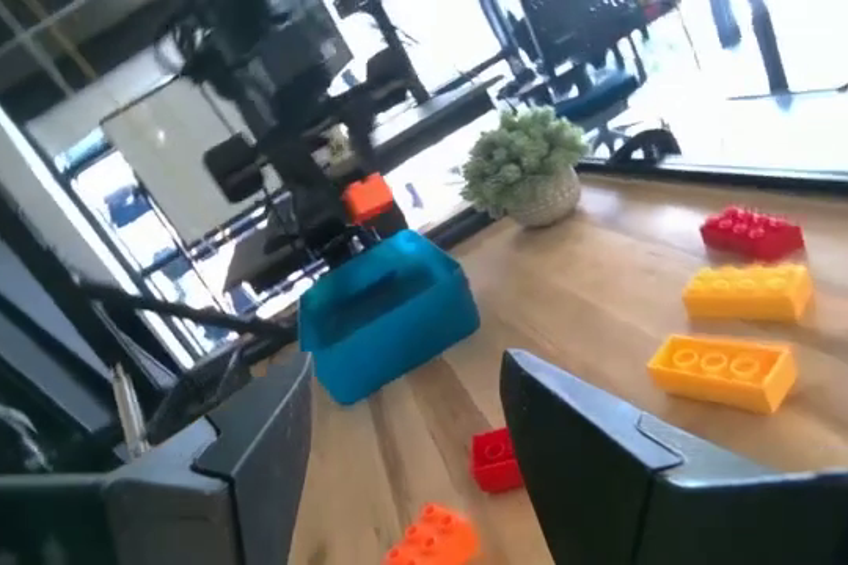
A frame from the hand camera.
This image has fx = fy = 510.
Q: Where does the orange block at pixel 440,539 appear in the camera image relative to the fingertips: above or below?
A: below
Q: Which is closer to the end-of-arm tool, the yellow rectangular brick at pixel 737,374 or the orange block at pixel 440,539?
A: orange block
